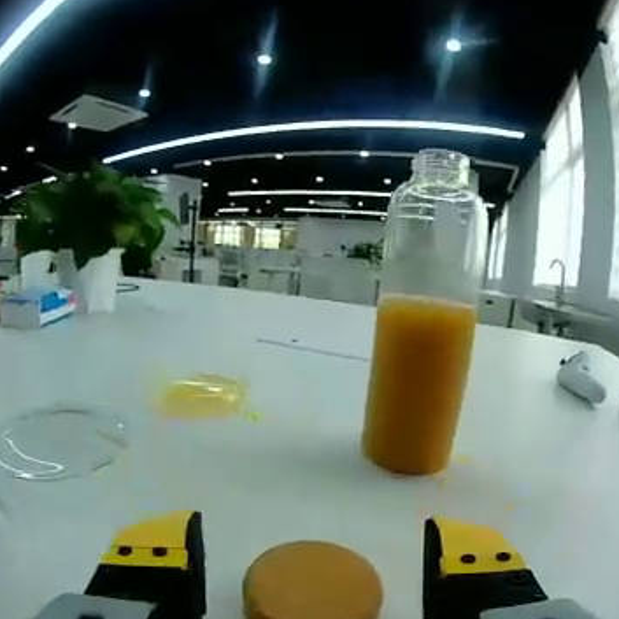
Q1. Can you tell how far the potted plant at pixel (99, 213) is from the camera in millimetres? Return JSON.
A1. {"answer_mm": 578}

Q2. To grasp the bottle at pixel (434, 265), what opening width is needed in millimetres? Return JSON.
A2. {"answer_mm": 61}

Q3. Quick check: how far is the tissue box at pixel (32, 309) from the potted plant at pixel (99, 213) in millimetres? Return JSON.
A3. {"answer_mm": 225}

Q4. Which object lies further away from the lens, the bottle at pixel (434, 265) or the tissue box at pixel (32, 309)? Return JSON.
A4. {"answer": "tissue box"}

